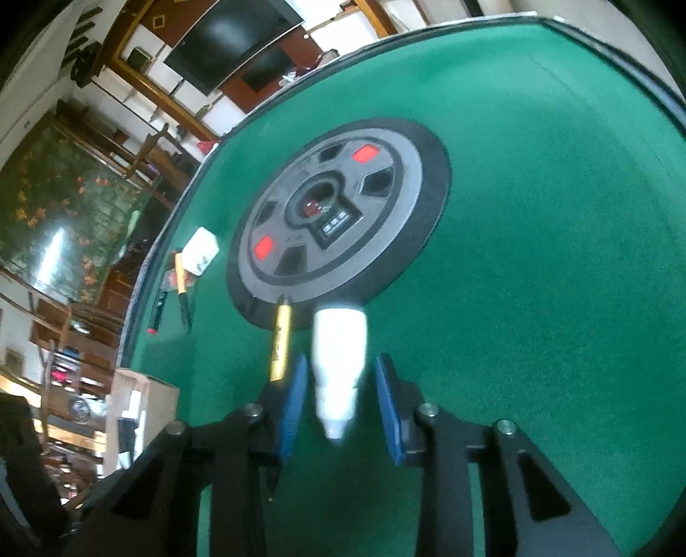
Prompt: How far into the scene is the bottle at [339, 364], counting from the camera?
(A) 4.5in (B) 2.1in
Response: A

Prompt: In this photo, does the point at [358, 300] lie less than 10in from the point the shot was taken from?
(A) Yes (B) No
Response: A

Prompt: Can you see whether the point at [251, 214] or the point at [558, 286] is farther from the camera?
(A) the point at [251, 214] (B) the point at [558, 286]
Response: A

